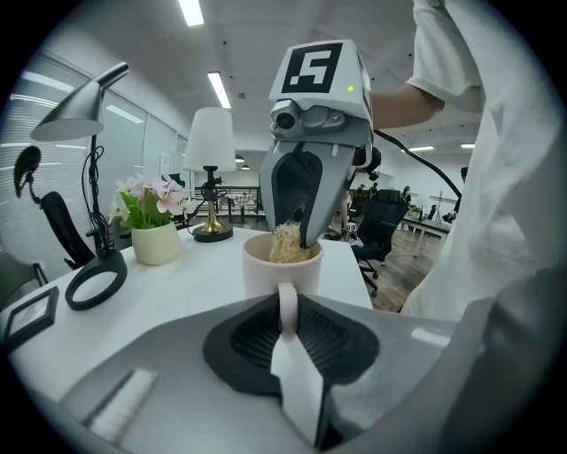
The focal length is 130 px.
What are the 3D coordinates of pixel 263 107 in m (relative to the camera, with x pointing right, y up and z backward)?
(-0.583, 3.201, -2.813)

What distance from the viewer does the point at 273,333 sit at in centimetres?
8.3

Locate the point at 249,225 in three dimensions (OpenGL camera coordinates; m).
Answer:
(-0.866, 0.056, -3.135)

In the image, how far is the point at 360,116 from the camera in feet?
0.285

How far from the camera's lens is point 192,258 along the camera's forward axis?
0.260 meters

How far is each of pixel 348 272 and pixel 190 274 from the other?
0.300m

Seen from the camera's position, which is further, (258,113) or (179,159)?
(258,113)

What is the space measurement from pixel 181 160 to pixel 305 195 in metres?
3.798

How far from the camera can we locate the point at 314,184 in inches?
4.51

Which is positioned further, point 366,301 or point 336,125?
point 366,301

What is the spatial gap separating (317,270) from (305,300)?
0.038 metres

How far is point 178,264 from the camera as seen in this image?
0.229 m

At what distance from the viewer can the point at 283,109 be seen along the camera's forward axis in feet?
0.311

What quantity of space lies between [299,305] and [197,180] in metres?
4.557

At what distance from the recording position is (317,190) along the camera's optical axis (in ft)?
0.371

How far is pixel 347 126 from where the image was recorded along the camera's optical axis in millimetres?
95

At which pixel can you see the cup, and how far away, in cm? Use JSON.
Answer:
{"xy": [281, 270], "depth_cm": 11.1}

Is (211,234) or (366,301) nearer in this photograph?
(366,301)
